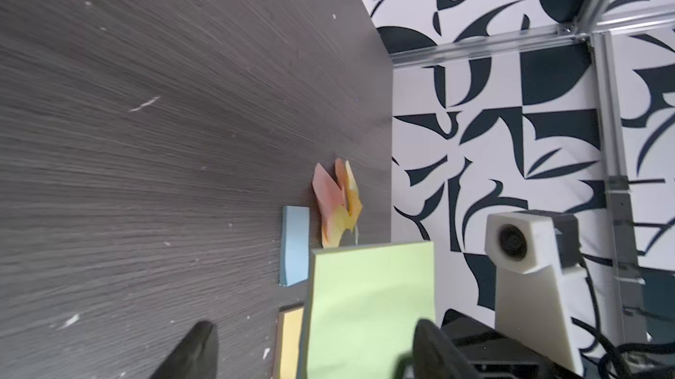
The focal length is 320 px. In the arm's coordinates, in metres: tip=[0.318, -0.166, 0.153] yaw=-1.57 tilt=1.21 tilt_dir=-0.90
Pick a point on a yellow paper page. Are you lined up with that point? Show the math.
Yellow paper page: pixel (371, 285)
Spot straight below the gripper: (57, 291)
Gap right in the image ≈ 0.064 m
Gap up in the image ≈ 0.002 m
Image right, in the arm's axes = (cos(yaw), sin(yaw)) = (cos(-1.57), sin(-1.57)) = (0.001, -1.000)
Image up, in the arm's axes = (-sin(yaw), cos(yaw)) = (1.000, 0.001)
Move = gap right · image right + gap up · image up = 0.064 · (0.001, -1.000) + 0.002 · (1.000, 0.001) = (0.002, -0.064) m
Target = tip + move = (0.318, -0.166) + (0.002, -0.064) = (0.320, -0.230) m
Length of the move = √(0.002² + (-0.064)²) = 0.064 m
Lined up (within 0.02 m)? 0.064 ≥ 0.02, so no
